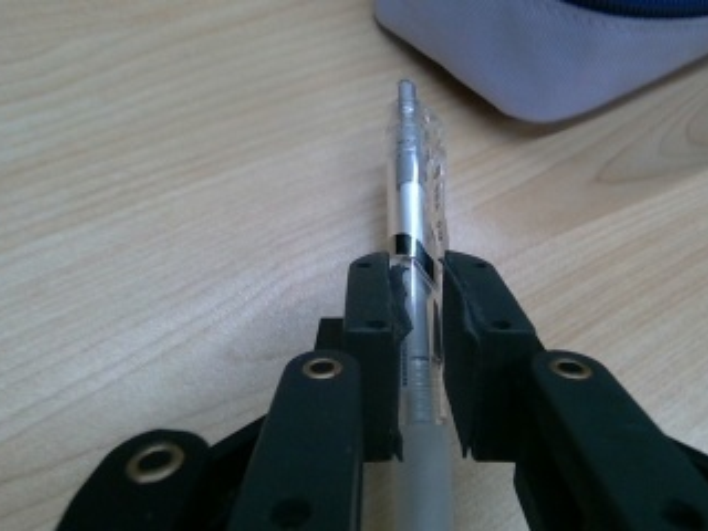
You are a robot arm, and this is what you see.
(1) How far do you reckon pixel (x=594, y=257) is from pixel (x=664, y=375)? (in inches)
Solution: 1.5 in.
(2) How far do you reckon pixel (x=372, y=368) is from pixel (x=63, y=377)? (in inches)
Solution: 3.2 in.
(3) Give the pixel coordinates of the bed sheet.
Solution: Not visible.
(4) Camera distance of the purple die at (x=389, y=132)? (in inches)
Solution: No purple die in this image.
(5) Is a pen in the frame? Yes or no?
Solution: Yes.
